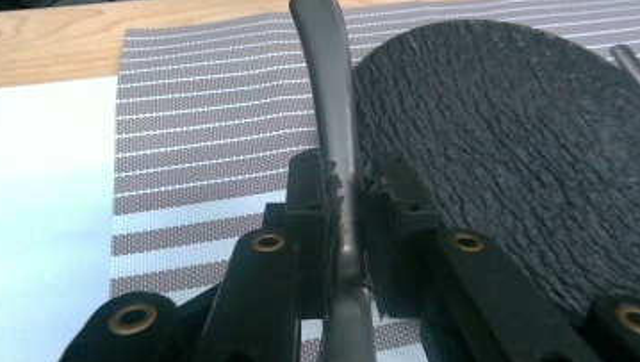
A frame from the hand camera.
Find the distance between the spot at <38, 346> and the spot at <400, 141>. [inches] Return JSON.
=> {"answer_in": 8.2}
how far away is the spot at <250, 277> from the camera in this shot
[inches] Return JSON.
=> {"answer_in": 2.5}
Compute the depth of the spot at <348, 277> in camera coordinates. [inches] Return JSON.
=> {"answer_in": 3.6}
Which is more close to camera, the spot at <245, 150> or the spot at <38, 346>? Return JSON.
=> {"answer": "spot at <38, 346>"}
distance camera the spot at <143, 123>
[inches] Return JSON.
=> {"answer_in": 9.1}
I'd like the distance from the camera to the spot at <15, 202>. [inches] Return JSON.
=> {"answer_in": 8.0}
